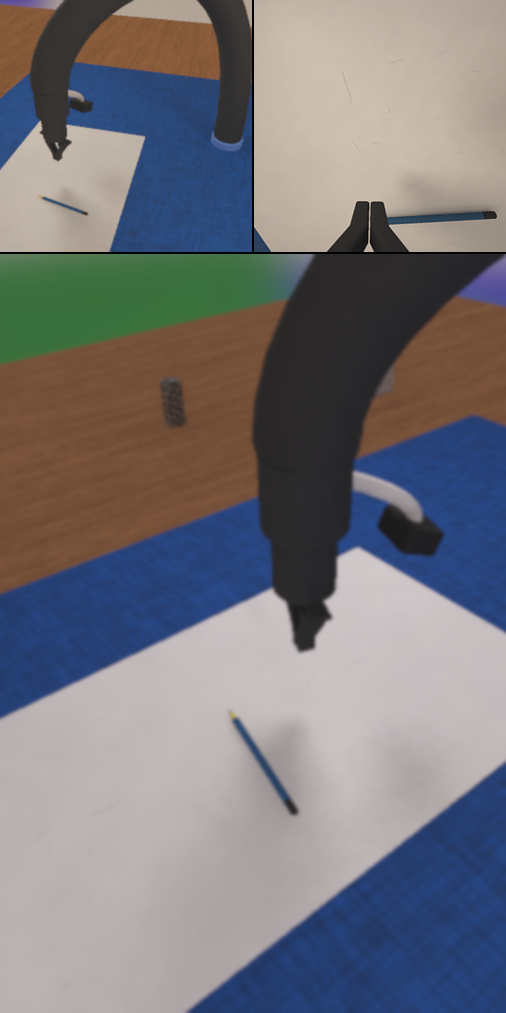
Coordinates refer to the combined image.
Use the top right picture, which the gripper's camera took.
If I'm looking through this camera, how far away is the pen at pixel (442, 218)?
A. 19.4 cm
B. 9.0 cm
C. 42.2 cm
A
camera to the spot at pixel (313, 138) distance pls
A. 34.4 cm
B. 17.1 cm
B
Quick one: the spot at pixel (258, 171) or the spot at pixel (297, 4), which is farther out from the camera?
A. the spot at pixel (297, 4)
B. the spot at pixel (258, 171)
B
